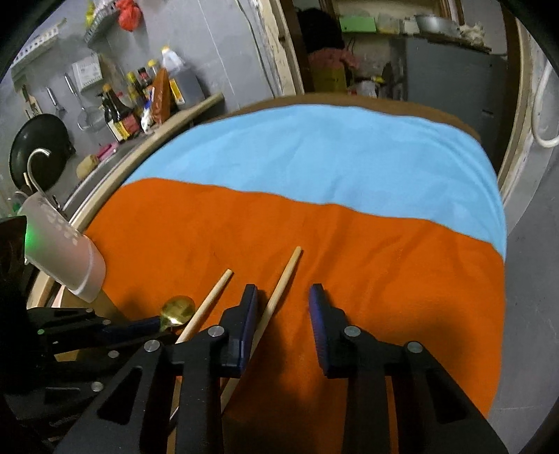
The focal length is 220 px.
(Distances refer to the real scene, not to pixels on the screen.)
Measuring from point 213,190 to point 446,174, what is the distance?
216mm

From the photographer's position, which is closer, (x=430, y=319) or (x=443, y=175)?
(x=430, y=319)

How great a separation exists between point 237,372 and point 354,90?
1.56m

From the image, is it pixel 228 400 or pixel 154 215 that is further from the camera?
pixel 154 215

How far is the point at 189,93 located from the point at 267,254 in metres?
0.66

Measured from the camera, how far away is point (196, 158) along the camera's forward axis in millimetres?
241

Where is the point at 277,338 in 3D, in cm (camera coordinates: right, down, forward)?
(-0.2, 5.8, 11.0)

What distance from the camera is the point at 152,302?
0.14m

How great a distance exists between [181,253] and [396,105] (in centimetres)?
29.6

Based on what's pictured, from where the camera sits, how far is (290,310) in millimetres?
117

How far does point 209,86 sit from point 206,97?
4.4 cm

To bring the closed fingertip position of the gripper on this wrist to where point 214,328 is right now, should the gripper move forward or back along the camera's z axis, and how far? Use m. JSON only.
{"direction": "back", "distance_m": 0.052}

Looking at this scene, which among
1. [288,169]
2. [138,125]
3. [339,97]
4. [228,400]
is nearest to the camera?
[228,400]

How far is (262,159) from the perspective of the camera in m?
0.20

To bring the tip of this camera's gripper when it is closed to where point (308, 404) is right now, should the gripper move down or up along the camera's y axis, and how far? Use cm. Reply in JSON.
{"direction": "down", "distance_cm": 4.9}

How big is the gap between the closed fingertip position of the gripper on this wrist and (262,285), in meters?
0.01

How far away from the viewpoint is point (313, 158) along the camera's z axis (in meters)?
0.18

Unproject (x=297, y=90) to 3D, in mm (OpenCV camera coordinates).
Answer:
(50, -426, 526)

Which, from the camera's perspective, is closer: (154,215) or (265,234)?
(265,234)

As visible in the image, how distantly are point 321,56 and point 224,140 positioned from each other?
4.431ft

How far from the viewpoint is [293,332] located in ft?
0.36

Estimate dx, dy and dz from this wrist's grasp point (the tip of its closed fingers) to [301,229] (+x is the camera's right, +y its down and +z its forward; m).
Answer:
(0.013, -0.040, 0.018)

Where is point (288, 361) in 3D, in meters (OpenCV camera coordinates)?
(0.004, 0.068, 0.101)

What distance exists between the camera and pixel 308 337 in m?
0.11

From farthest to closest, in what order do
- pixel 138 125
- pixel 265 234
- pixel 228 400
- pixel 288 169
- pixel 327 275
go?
1. pixel 138 125
2. pixel 288 169
3. pixel 265 234
4. pixel 327 275
5. pixel 228 400

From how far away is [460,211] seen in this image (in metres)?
0.12

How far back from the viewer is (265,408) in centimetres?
8.6
